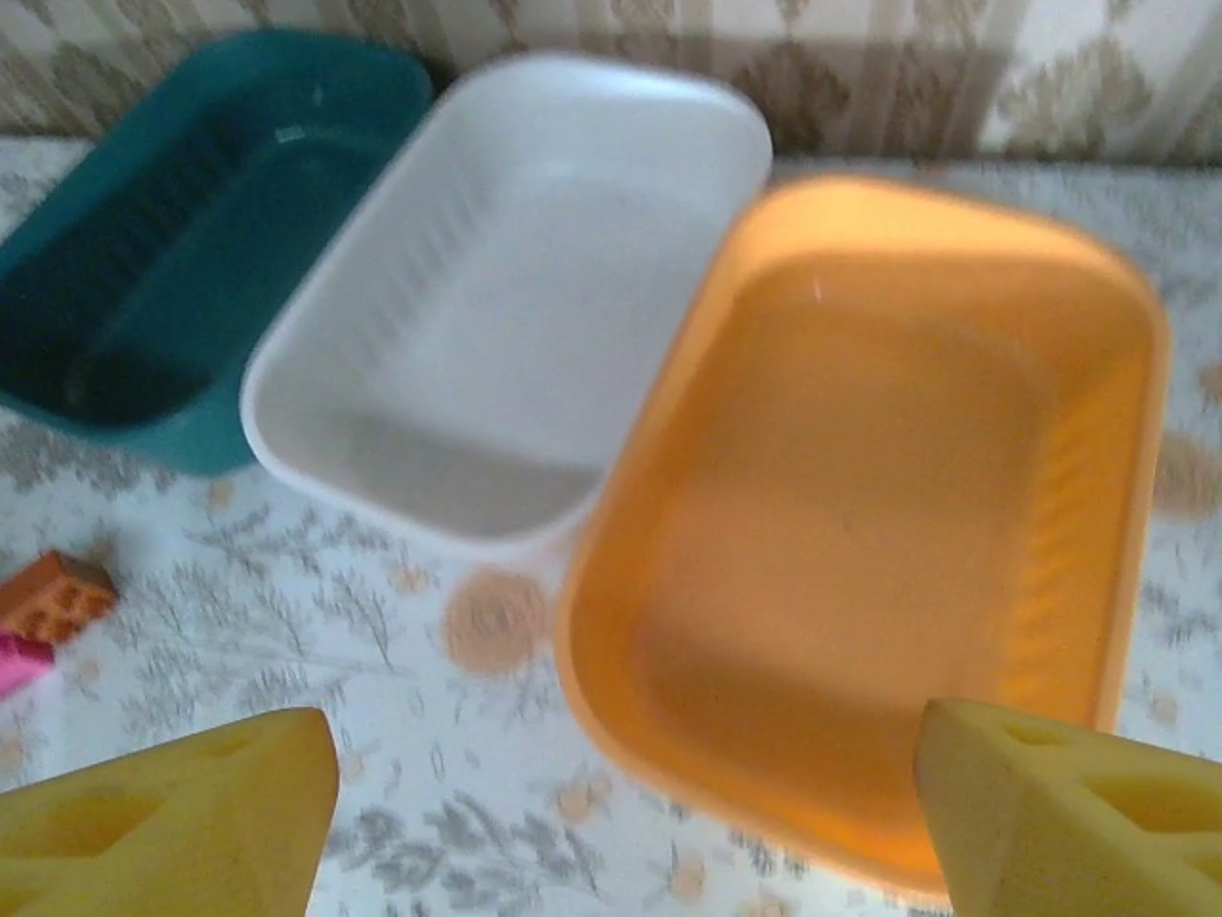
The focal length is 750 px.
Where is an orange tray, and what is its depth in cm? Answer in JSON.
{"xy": [871, 511], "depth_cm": 30.6}
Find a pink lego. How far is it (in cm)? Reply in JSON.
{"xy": [27, 660], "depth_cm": 31.2}
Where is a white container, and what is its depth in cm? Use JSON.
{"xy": [451, 377], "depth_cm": 36.4}
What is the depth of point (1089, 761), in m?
0.072
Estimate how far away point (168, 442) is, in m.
0.304
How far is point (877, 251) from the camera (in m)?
0.322
